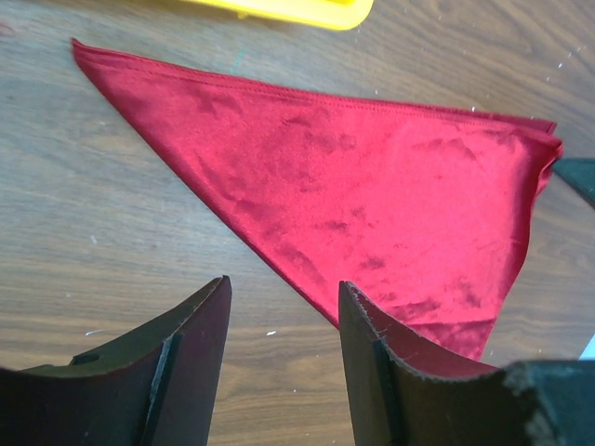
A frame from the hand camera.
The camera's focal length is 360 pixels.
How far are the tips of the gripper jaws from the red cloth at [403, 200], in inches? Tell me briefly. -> approx 8.9 inches
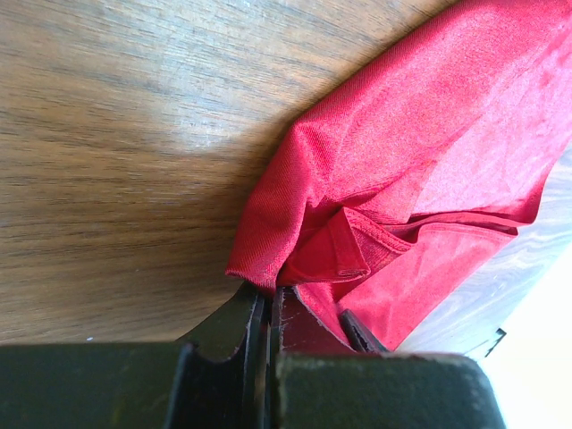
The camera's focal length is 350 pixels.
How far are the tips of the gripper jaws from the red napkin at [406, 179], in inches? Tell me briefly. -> approx 3.3 inches
